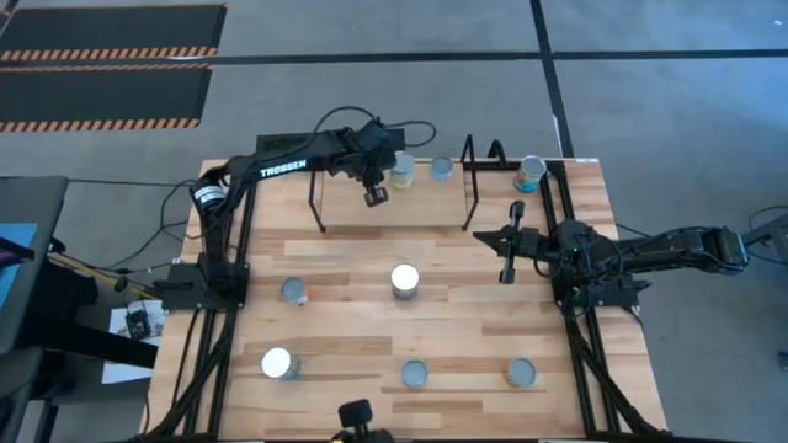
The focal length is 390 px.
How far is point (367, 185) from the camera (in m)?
0.96
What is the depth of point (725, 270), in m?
0.75
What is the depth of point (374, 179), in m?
0.96
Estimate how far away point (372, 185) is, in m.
0.95
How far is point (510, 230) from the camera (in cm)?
84.5
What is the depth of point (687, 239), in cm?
74.8
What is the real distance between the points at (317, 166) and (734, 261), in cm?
82.1
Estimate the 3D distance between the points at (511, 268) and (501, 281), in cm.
3.3
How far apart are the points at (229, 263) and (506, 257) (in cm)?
62.9
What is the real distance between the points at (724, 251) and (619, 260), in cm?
17.9
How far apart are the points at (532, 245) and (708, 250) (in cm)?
34.8
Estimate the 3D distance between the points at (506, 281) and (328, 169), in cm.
43.7
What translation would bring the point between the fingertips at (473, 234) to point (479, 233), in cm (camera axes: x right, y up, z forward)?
1.2, 0.3, -0.7
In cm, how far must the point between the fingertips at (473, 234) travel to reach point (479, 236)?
1.5
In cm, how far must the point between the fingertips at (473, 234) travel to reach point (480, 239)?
2.0
